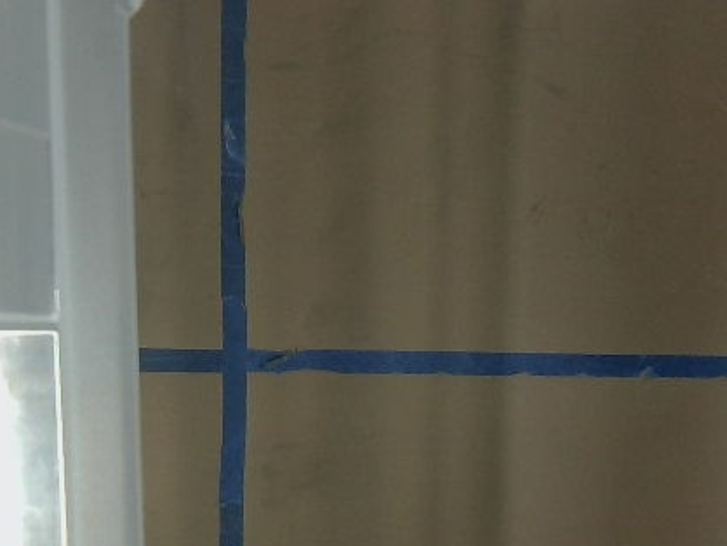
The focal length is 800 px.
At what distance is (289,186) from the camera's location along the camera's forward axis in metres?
0.332

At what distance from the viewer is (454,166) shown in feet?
1.100

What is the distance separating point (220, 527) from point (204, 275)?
109mm

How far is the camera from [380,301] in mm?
338

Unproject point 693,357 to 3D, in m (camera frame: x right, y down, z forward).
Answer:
(0.142, 0.037, 0.348)

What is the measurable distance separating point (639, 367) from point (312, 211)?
0.510 feet

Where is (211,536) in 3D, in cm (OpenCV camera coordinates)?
(-6.6, 11.4, 34.1)

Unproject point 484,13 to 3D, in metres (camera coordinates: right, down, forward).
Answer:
(0.049, -0.105, 0.331)

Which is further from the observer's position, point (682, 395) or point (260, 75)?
point (682, 395)

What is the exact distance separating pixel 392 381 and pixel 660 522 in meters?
0.136

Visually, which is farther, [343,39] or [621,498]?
[621,498]

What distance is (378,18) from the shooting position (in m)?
0.328

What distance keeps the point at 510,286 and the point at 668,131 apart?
91mm

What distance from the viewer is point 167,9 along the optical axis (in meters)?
0.323

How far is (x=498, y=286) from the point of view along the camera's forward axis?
1.117 ft

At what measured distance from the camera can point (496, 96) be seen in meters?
0.334

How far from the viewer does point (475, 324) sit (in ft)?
1.119

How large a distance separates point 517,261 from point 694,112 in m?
0.096

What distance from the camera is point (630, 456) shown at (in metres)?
0.350

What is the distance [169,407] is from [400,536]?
0.376ft
